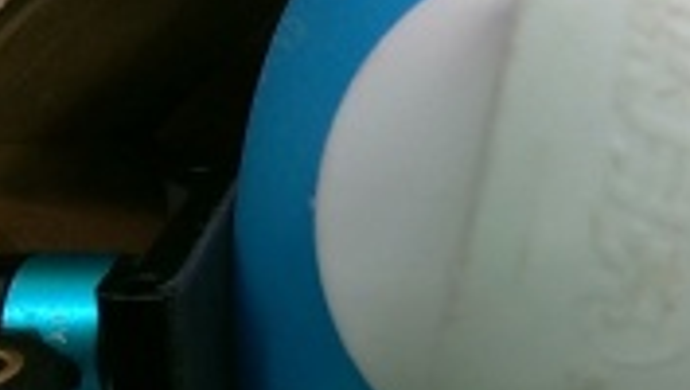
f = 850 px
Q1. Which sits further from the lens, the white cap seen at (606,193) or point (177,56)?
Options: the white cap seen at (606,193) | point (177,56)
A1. point (177,56)

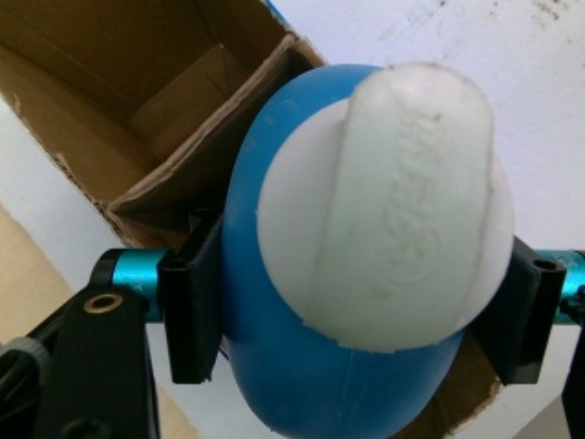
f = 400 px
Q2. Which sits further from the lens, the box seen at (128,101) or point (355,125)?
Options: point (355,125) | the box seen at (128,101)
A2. the box seen at (128,101)

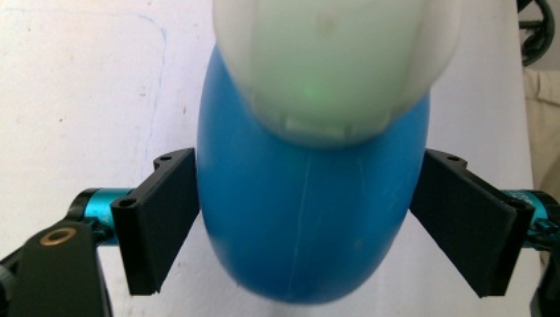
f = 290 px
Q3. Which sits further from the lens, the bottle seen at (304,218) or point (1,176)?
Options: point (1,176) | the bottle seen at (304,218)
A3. point (1,176)

